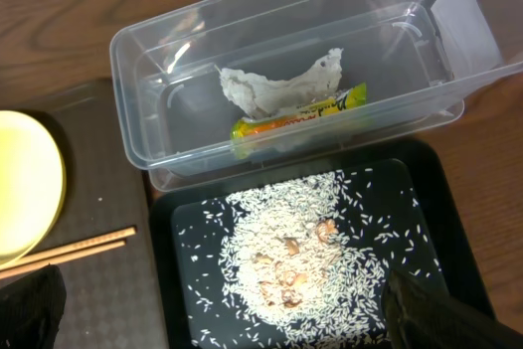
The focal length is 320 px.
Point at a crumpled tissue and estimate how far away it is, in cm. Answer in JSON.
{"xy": [276, 84], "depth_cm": 33.7}
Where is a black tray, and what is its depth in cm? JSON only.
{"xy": [431, 219], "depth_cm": 30.5}
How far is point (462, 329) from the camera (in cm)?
6.4
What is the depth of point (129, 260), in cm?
35.0
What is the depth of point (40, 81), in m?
0.411
